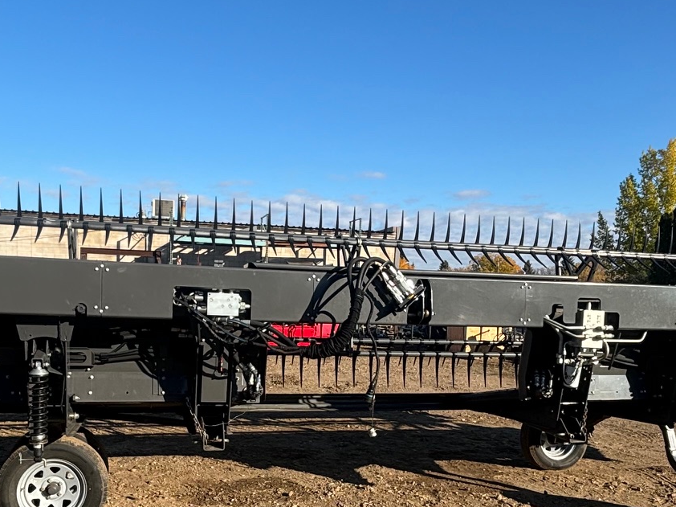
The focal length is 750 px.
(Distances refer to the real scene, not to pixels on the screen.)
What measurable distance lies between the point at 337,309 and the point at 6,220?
3.20m

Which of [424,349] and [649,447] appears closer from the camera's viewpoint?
[424,349]

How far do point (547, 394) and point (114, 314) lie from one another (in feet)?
9.96

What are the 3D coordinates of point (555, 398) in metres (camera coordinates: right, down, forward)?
(1.53, 1.05, 5.24)

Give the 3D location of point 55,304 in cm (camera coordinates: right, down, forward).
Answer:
(-161, 30, 416)

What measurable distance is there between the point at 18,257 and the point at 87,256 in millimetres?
2996

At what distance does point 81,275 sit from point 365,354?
204cm

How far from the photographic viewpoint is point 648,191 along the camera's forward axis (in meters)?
38.9

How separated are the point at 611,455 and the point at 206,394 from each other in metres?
5.05

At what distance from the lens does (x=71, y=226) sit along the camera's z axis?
20.5ft

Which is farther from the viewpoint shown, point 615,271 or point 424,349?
point 615,271

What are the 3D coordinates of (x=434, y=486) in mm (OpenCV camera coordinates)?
(823, 2022, 6232)

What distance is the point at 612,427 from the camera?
9863mm

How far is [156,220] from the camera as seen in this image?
6.76m

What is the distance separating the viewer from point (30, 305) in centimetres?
410

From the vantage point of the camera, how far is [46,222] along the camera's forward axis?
21.0 feet

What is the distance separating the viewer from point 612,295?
5079 millimetres

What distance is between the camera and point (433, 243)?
7.07 meters

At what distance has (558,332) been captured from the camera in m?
4.98

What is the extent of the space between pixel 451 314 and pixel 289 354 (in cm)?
111
